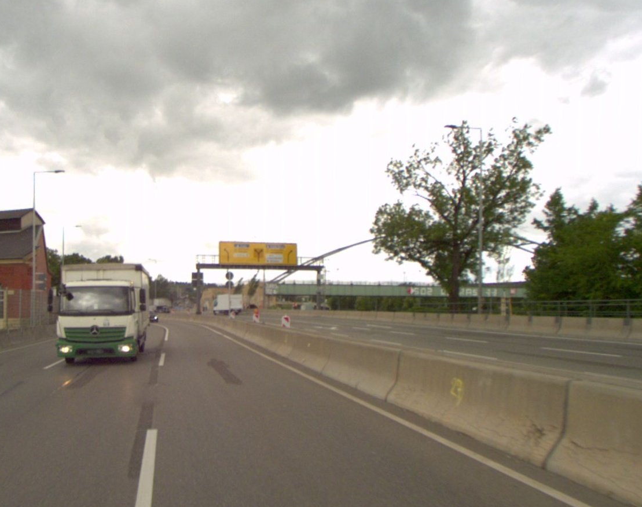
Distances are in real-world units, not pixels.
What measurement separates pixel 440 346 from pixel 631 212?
13743mm

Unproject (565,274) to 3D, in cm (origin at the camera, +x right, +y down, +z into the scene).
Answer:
(1156, 128, 3067)

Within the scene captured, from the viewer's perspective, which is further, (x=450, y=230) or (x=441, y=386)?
(x=450, y=230)

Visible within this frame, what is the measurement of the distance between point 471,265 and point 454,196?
593cm

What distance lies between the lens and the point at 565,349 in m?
19.8

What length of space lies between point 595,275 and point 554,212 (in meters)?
4.67

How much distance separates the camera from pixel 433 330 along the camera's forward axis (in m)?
31.6

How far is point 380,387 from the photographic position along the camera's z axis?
911cm

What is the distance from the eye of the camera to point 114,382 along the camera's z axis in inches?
446

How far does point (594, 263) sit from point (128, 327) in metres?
22.6

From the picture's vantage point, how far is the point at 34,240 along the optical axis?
35.8 metres

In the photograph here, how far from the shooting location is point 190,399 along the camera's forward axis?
30.0 feet

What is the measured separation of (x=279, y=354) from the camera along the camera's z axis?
54.5ft

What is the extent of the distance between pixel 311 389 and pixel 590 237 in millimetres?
23544

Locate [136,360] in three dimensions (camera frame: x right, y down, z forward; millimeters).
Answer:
(-5711, 3263, 15164)

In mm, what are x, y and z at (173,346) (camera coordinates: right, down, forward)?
(-6375, 3973, 21649)

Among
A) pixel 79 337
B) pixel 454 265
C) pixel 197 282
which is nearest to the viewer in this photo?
pixel 79 337

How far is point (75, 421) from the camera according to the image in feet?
23.6

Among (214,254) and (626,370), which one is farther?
(214,254)

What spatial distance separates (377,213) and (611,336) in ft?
102

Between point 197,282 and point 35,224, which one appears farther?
point 197,282

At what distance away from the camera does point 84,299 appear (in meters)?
15.0

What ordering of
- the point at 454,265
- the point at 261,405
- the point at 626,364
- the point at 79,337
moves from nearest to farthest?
the point at 261,405, the point at 79,337, the point at 626,364, the point at 454,265
